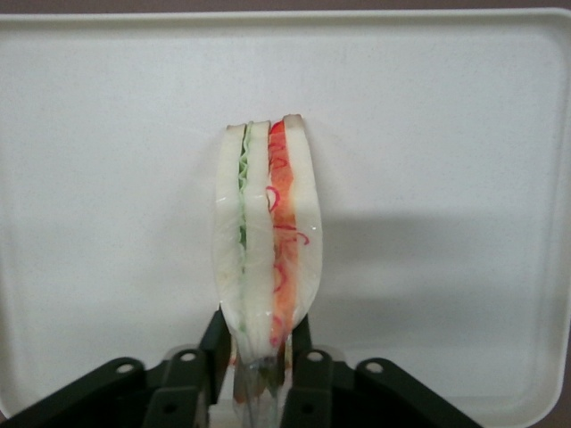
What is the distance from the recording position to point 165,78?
0.685ft

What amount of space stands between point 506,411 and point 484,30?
25.5cm

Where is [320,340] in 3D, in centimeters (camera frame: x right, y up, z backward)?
(2.2, -8.3, -23.6)

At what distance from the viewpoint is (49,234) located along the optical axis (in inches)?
8.84

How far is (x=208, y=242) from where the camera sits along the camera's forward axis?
0.740 ft

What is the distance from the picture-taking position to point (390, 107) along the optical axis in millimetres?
211

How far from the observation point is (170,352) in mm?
236

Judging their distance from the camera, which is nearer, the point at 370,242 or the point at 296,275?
the point at 296,275

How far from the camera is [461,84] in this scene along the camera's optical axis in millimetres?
209

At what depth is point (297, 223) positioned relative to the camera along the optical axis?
149mm

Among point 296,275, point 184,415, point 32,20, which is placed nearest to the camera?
point 184,415

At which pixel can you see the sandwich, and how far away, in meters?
(268, 232), 0.146 meters

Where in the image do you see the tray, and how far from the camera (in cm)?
[446,134], 21.4 cm

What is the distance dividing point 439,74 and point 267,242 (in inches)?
6.05

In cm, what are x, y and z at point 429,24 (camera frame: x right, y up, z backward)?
(8.4, 11.5, -20.4)

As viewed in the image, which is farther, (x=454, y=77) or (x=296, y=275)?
(x=454, y=77)

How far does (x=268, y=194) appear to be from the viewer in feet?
0.50

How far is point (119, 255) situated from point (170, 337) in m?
0.07

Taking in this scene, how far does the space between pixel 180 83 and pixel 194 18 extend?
0.04 metres
